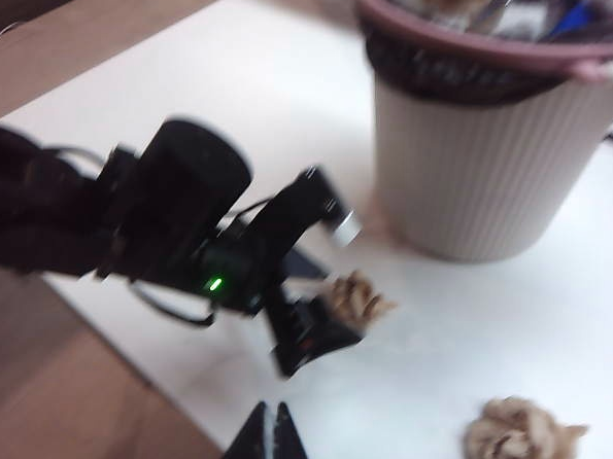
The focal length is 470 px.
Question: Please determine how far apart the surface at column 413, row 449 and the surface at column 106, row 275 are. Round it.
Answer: 11 inches

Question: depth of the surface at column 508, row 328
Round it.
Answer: 17 inches

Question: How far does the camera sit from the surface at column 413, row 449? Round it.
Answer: 15 inches

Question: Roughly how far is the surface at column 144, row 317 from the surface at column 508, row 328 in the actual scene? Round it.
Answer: 14 inches

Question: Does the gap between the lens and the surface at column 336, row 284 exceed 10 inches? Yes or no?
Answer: yes

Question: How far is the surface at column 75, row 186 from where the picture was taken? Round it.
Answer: 11 inches

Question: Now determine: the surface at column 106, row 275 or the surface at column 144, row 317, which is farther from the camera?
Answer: the surface at column 144, row 317

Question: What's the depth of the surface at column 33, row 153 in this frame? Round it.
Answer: 11 inches

